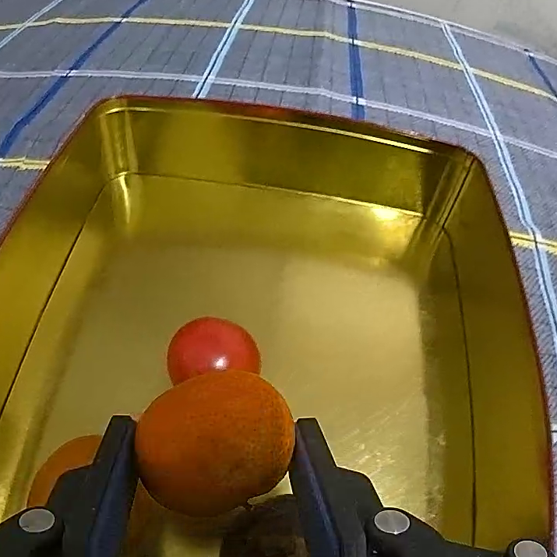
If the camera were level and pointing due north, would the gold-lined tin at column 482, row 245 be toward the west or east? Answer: east
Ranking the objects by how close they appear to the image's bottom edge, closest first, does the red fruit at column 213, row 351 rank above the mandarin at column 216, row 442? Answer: no
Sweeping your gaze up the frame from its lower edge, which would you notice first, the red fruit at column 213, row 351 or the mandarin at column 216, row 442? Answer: the mandarin
